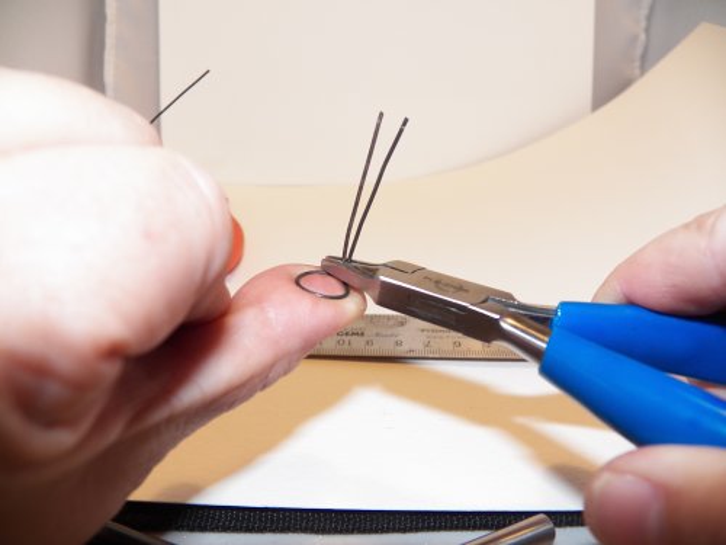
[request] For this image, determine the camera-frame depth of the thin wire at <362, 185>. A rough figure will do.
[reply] approximately 0.30 m
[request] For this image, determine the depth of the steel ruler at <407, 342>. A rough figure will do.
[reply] approximately 0.32 m
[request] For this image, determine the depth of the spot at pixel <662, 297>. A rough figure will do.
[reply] approximately 0.27 m
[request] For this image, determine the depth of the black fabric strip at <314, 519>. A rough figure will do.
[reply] approximately 0.26 m
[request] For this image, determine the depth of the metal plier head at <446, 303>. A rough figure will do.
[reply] approximately 0.26 m
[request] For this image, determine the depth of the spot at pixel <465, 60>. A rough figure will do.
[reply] approximately 0.43 m
